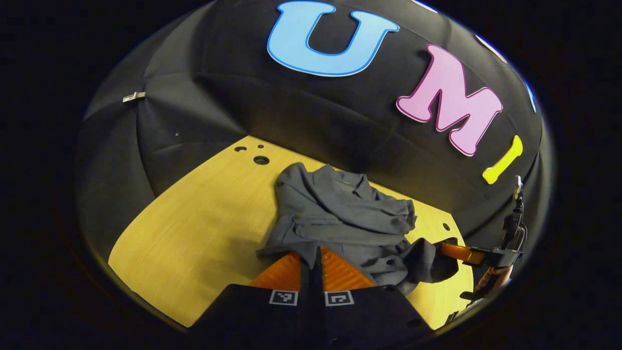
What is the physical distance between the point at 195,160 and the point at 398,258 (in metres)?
0.764

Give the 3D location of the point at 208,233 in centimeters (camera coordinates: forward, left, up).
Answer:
(24.7, 20.0, -12.8)

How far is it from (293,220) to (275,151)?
33.9 cm

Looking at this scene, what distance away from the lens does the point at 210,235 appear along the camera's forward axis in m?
0.245

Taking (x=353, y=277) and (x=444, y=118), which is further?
(x=444, y=118)

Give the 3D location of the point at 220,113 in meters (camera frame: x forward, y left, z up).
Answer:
(0.500, 0.340, 0.265)

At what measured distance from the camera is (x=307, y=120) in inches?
18.43

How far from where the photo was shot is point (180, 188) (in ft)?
0.996

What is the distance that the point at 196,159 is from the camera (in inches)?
21.51

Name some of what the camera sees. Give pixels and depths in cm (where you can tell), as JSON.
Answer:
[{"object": "metal clip", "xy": [134, 96]}, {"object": "yellow wooden table", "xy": [192, 235], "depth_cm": 22.8}, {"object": "grey button-up shirt", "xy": [343, 214], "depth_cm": 36.6}]

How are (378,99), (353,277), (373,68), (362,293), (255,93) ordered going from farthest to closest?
(255,93) > (378,99) > (373,68) > (353,277) > (362,293)

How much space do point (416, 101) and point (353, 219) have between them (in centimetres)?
39.1

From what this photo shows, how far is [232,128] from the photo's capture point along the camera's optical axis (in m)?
0.558

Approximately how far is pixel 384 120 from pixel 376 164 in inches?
7.32

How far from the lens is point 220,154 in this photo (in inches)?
18.70

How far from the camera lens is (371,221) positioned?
378mm

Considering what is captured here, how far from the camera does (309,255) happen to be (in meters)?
0.114

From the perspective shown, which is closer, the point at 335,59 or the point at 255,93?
the point at 335,59
